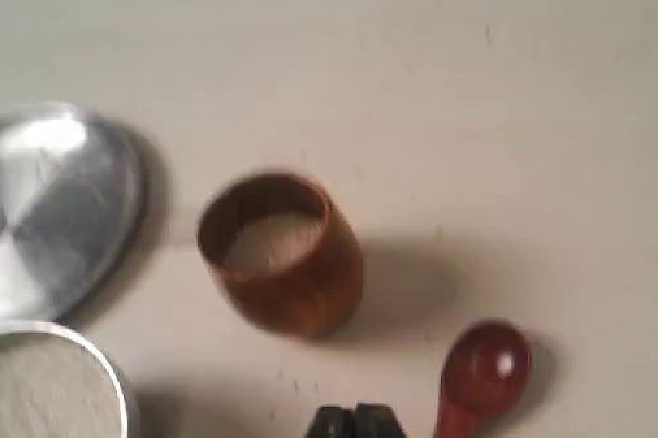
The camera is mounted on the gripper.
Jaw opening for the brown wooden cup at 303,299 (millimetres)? roughly 65 millimetres
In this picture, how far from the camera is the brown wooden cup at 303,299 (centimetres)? roughly 29.5 centimetres
